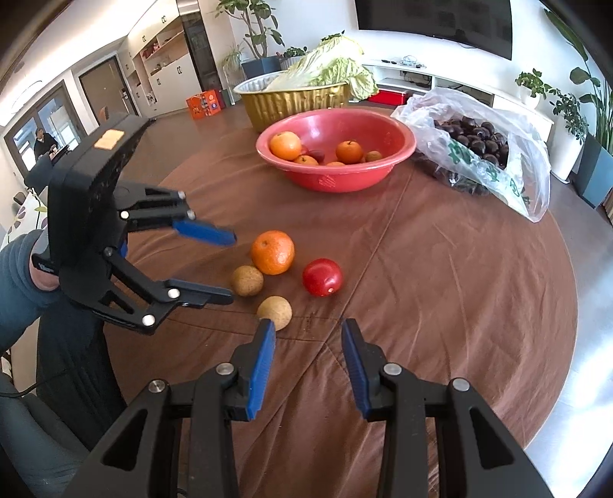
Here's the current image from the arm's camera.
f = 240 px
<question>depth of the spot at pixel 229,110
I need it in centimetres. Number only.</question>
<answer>223</answer>
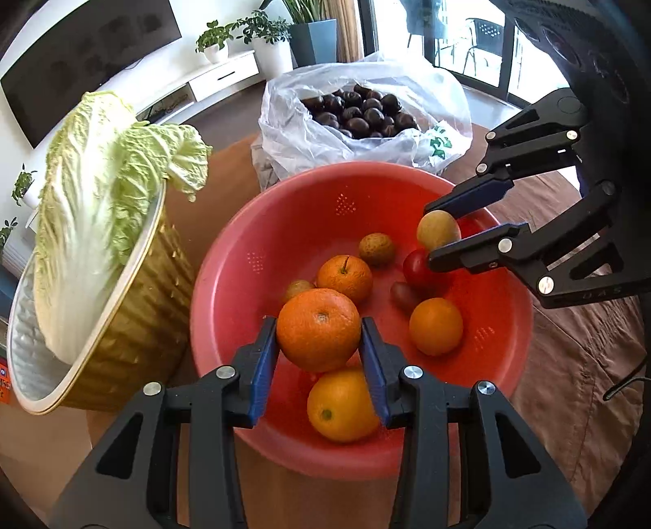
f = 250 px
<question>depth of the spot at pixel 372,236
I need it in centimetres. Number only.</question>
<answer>18</answer>
